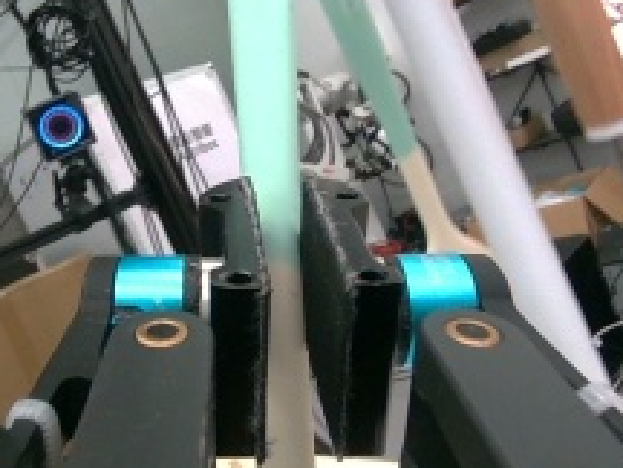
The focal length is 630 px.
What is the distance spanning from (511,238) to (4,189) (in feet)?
9.603

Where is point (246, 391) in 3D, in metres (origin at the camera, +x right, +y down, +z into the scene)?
(-0.008, 0.020, 0.079)

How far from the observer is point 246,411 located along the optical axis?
0.262ft

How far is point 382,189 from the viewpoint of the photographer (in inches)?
140.41

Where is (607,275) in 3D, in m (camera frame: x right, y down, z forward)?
(0.731, 0.102, 1.712)

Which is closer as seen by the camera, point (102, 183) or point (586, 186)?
point (102, 183)

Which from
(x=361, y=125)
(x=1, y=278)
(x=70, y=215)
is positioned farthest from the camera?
(x=361, y=125)

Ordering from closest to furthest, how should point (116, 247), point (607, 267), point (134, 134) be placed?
point (134, 134), point (607, 267), point (116, 247)

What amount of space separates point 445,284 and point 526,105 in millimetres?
3190

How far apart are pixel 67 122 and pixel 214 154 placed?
1.191 m

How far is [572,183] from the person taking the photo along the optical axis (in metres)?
2.771

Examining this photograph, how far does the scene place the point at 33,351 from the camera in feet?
6.318

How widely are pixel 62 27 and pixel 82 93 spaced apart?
25.0cm

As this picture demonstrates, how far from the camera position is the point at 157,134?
1.546 metres

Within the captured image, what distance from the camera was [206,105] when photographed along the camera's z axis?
2510mm

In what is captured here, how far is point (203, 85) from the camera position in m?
2.518

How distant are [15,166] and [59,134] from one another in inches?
62.29

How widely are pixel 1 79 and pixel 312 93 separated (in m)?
1.541

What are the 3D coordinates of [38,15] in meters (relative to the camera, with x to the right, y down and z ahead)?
(-0.624, -0.501, 1.342)

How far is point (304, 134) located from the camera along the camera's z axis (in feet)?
10.141

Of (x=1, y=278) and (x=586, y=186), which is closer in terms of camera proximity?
(x=1, y=278)

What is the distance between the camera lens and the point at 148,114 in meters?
1.535
